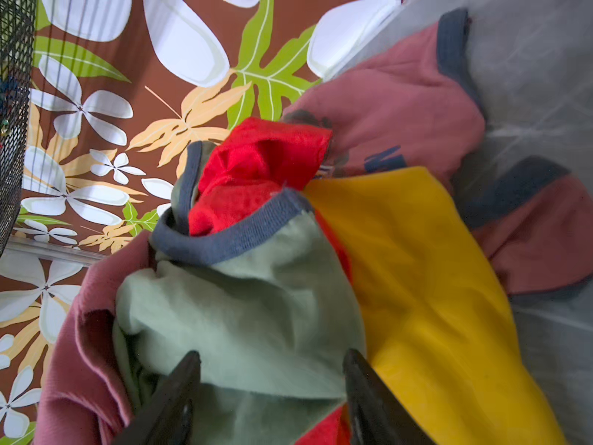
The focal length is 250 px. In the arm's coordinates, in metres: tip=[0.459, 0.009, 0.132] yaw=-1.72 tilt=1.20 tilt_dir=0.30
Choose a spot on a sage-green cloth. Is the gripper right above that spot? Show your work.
Sage-green cloth: at (241, 304)
Going straight down, the gripper lands at: (302, 365)
Offset right in the image: about -0.022 m
Offset up in the image: about 0.026 m
Image right, in the arm's axes = (cos(yaw), sin(yaw)) = (cos(-1.72), sin(-1.72)) = (-0.149, -0.989)
Image up, in the arm's axes = (-sin(yaw), cos(yaw)) = (0.989, -0.149)
Move = offset right * image right + offset up * image up = -0.022 * (-0.149, -0.989) + 0.026 * (0.989, -0.149) = (0.029, 0.018) m
New position = tip + move = (0.459, 0.009) + (0.029, 0.018) = (0.488, 0.027) m
Length of the move = sqrt(0.029^2 + 0.018^2) = 0.034 m
Lined up (within 0.02 m)? 0.034 >= 0.02, so no
